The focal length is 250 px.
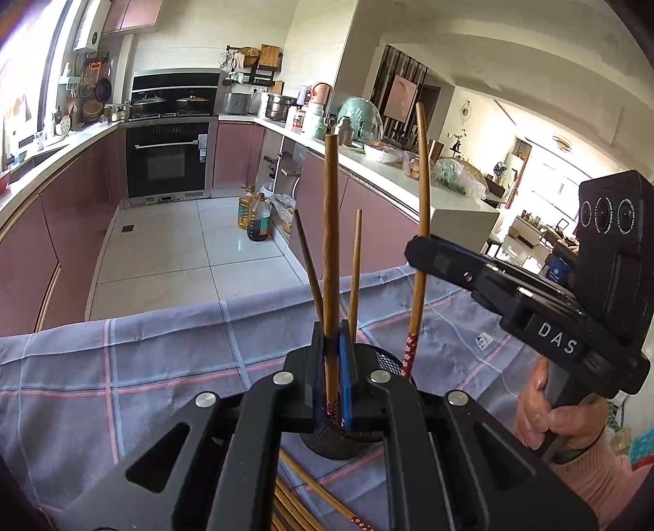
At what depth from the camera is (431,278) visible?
19.95 inches

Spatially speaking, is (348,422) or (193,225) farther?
(193,225)

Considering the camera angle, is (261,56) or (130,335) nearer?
(130,335)

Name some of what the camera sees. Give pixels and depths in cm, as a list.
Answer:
- checked cloth (155,367): 21.5 cm
- brown chopstick (330,244): 10.9 cm

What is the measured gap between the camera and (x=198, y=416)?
57 millimetres

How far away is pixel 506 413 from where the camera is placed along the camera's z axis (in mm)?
252

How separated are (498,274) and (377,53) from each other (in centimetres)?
378.8

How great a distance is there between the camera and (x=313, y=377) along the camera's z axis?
0.265 ft

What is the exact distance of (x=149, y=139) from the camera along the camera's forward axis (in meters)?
1.500

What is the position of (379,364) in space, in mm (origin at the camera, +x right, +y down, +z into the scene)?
(19, 39, 92)

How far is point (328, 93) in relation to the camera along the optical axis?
1452mm

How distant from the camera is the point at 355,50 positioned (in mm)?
1286

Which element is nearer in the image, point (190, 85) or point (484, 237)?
point (484, 237)

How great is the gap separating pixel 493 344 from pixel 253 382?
40.8 centimetres

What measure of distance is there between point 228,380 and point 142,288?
1.319 meters

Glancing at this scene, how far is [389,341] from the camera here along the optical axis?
33.9 centimetres

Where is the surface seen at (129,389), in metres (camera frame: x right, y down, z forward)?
(-0.217, 0.137, 0.183)

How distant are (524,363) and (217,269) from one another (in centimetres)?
154.7
